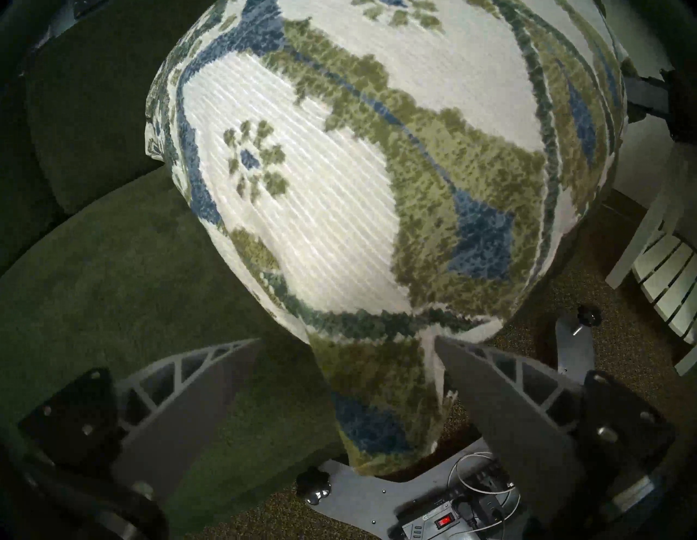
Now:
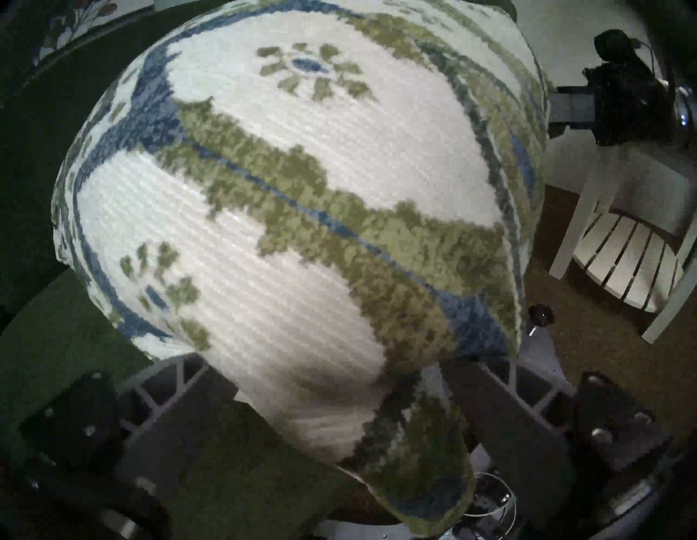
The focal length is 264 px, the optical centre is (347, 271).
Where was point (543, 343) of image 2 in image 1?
[584, 344]
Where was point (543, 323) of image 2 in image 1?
[589, 323]
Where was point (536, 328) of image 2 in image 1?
[582, 327]
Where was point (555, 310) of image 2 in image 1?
[602, 319]
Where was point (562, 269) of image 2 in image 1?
[619, 279]
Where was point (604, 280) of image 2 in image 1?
[656, 299]
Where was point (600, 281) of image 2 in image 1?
[652, 299]
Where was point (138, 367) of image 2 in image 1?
[203, 255]
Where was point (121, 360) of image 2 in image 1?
[186, 248]
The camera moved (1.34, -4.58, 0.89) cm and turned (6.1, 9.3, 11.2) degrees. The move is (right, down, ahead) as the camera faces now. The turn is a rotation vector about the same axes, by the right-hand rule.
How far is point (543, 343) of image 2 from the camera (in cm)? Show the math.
Same point in image 1: (584, 344)
Lens distortion: too large to triangulate
Estimated depth ~ 60.0 cm
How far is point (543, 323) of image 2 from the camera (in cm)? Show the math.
Same point in image 1: (589, 323)
Lens distortion: too large to triangulate
Estimated depth ~ 55.7 cm
